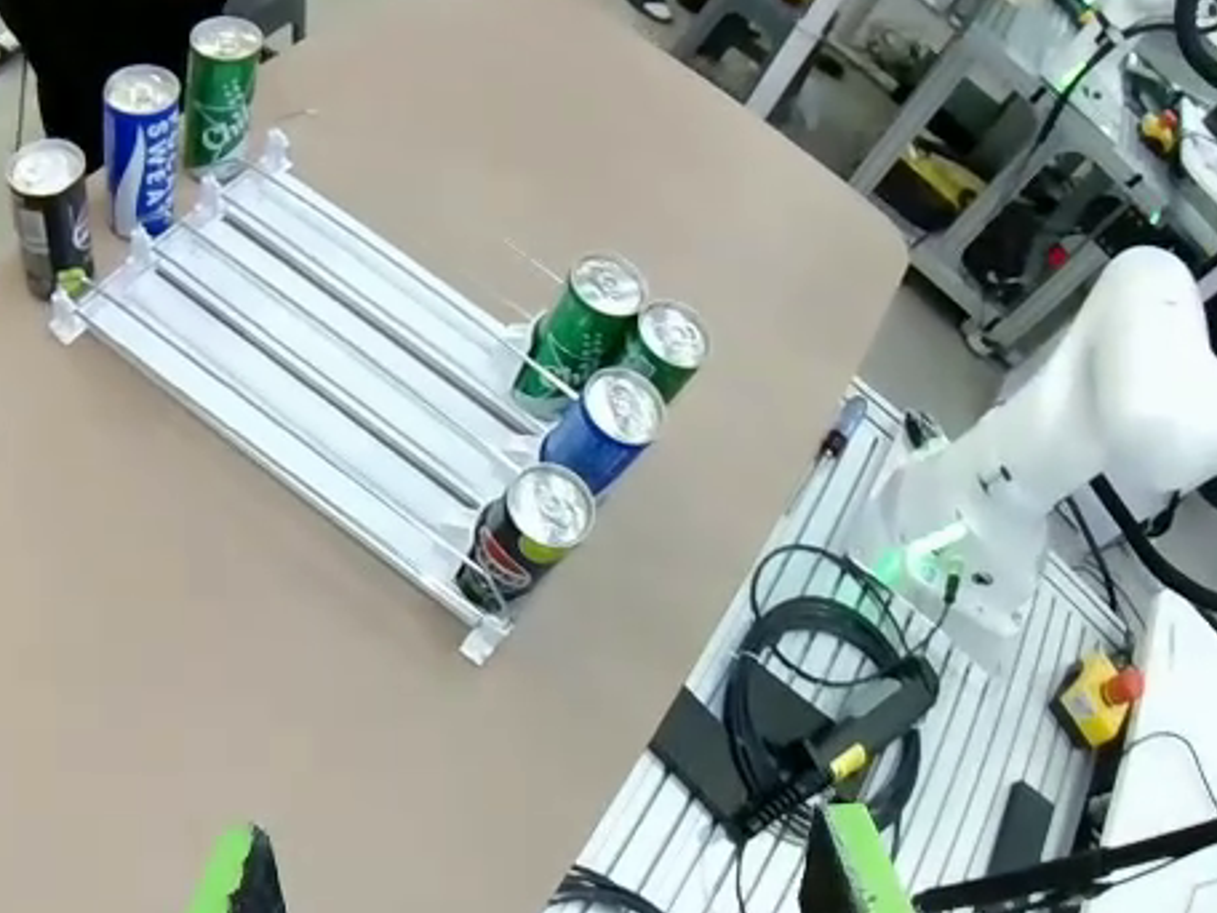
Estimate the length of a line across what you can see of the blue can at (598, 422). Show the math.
Real span ~ 4.8 cm
Endpoints: (574, 404), (640, 454)
Apparent span = sqrt((640 - 574)**2 + (454 - 404)**2) = 83 px
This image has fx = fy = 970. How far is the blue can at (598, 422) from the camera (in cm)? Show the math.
Depth = focal length * real span / apparent span = 970 * 4.8 / 83 = 56.1 cm
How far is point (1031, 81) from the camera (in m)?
1.67
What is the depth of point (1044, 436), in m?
0.76
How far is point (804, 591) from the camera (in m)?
0.91
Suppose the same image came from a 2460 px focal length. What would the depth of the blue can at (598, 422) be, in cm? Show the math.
Depth = focal length * real span / apparent span = 2460 * 4.8 / 83 = 142.3 cm
